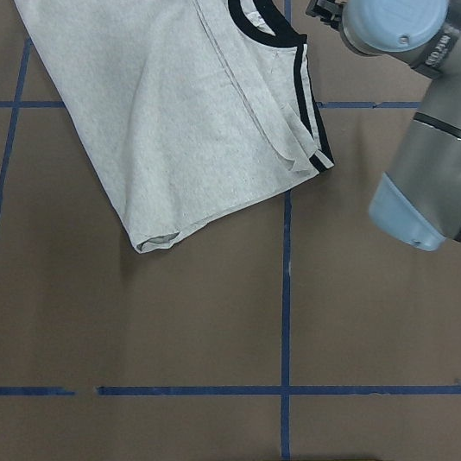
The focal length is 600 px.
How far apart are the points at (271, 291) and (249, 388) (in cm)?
12.4
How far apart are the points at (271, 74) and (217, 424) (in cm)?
49.0
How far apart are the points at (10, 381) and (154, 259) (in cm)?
22.8
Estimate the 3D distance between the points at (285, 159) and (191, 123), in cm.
15.5
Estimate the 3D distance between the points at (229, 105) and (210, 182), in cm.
12.4
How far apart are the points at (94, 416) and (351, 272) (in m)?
0.37
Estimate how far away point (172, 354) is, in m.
0.77
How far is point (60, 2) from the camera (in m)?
0.94
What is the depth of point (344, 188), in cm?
85.4
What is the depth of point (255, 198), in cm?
83.4
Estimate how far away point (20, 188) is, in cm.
85.0
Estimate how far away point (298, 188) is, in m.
0.85
